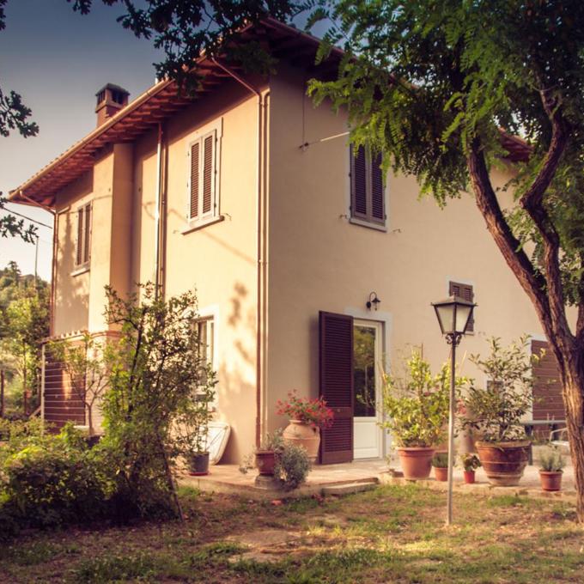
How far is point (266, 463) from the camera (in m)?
7.797
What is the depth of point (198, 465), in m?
8.562
